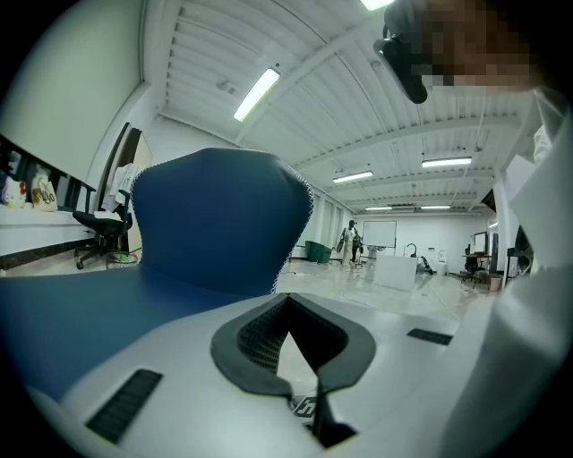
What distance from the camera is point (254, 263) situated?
0.280 metres

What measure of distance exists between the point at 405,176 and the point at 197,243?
4.930 meters

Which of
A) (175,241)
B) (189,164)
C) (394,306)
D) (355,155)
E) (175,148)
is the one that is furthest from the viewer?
(355,155)

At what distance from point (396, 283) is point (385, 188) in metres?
3.662

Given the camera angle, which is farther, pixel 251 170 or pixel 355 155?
pixel 355 155

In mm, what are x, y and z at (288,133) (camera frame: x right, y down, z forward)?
(46, -2149, 2703)

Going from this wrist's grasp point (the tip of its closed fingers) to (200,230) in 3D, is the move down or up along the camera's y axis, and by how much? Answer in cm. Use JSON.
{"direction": "up", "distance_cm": 4.8}

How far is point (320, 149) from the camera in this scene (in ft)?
10.090

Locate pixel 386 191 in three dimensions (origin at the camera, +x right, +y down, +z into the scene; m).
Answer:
(3.751, -1.370, 4.333)

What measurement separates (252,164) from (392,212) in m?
7.031

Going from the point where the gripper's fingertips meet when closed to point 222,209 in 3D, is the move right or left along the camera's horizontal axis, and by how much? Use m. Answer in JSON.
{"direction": "left", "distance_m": 0.155}

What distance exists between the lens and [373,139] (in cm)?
220.2

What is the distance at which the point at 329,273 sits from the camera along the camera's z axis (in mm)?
2812

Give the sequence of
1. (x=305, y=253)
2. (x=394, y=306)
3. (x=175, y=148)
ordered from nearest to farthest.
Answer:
1. (x=394, y=306)
2. (x=175, y=148)
3. (x=305, y=253)

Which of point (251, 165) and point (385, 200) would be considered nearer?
point (251, 165)

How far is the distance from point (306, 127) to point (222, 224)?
10.030ft

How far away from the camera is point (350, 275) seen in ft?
9.269

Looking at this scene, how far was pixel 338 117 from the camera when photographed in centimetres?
201.4

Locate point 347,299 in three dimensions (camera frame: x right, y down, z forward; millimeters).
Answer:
(721, 842, 1409)

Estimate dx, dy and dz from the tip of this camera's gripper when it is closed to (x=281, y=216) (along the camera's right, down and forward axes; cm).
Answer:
(-1.9, -8.0, 17.9)

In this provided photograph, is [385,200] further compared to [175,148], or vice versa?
[385,200]

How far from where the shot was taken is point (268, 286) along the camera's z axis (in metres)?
0.280

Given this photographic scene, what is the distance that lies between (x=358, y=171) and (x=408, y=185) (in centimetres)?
193.6

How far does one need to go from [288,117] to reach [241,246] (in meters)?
2.971

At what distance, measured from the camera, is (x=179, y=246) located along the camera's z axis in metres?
0.260

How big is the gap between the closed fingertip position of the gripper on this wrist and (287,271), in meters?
2.567

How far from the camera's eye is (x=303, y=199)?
0.287 metres
